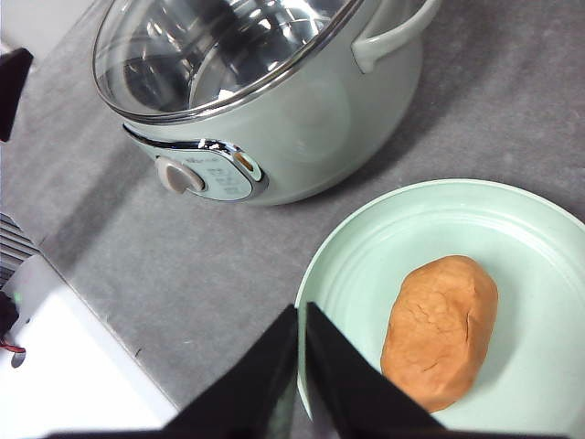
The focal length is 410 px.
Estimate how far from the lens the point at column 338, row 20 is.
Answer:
23.7 cm
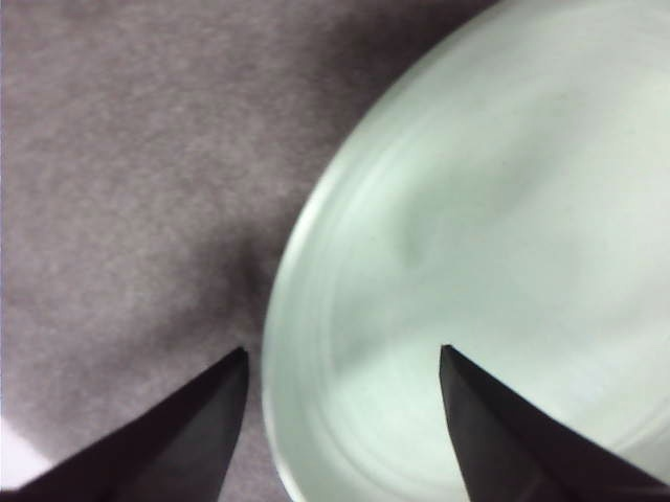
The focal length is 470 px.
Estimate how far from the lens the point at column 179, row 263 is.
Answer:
12.7 cm
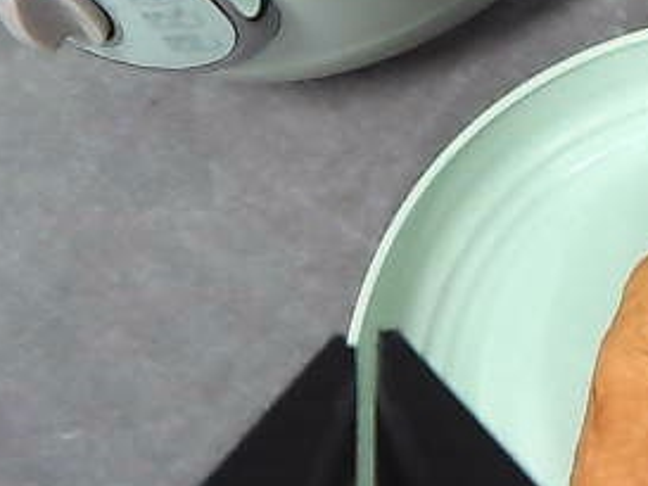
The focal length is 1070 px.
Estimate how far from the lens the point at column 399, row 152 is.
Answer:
34.3 cm
